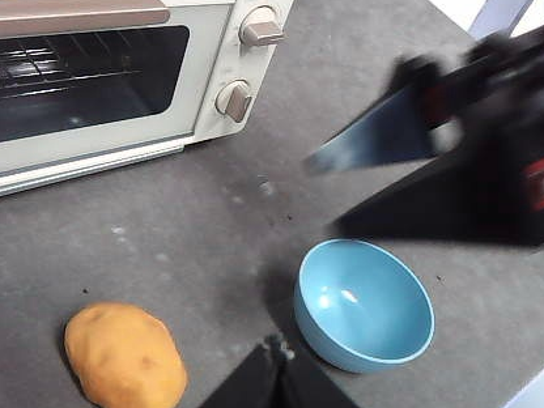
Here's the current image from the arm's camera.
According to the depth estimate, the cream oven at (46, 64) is 0.421 meters from the camera.
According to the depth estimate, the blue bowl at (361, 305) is 0.531 meters from the camera.
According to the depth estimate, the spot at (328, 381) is 0.104 meters from the camera.
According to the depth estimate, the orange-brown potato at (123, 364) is 0.373 meters from the camera.
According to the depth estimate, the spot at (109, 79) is 0.467 meters from the camera.
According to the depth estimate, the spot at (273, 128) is 0.689 meters from the camera.
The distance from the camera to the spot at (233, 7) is 0.481 meters.
